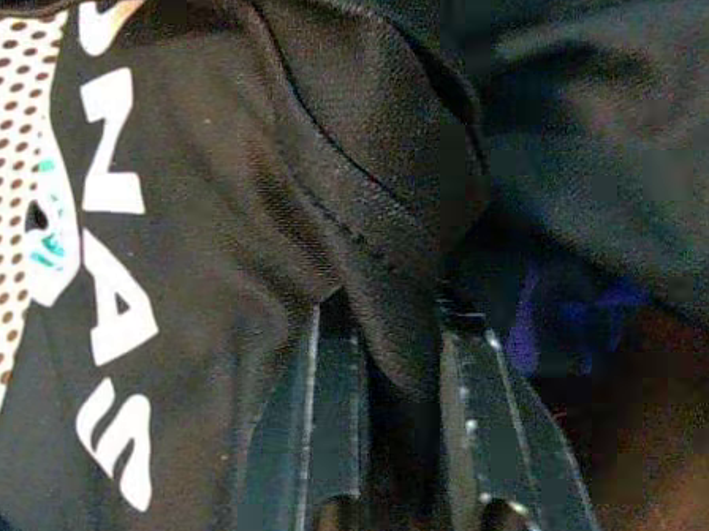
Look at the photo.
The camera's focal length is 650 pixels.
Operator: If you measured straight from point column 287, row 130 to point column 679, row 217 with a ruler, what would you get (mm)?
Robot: 61 mm or so.
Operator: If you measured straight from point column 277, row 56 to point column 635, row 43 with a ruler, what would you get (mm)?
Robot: 56 mm or so.
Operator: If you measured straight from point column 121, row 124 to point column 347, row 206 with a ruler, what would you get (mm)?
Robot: 88 mm or so.
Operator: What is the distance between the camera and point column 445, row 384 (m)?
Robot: About 0.081 m from the camera.
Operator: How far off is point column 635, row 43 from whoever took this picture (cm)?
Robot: Somewhere near 9.7 cm.
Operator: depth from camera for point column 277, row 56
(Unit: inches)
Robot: About 3.1 in from the camera.
